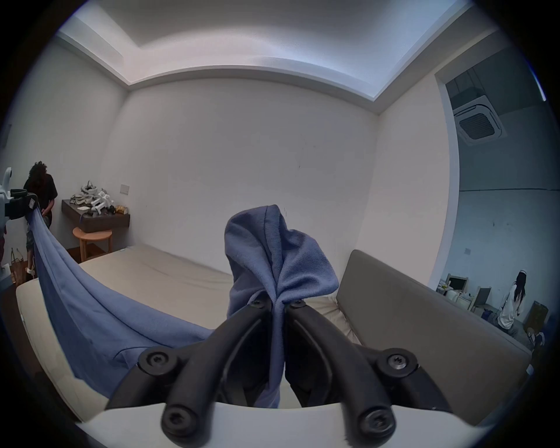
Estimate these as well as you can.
**Question:** need distance pixel <312, 115> to pixel <345, 211>
Report lengths in centimeters.
**Answer:** 90

**Question:** Pixel <329, 314> is it farther from camera than pixel <178, 250>? (Y/N)
**Answer:** N

**Question:** In this picture, how far from the camera is pixel <287, 114>? Report lengths in centimeters.
**Answer:** 126

**Question:** Estimate how far pixel <360, 276> lies from pixel <287, 114> in the physical scene. Report lengths in centimeters.
**Answer:** 146

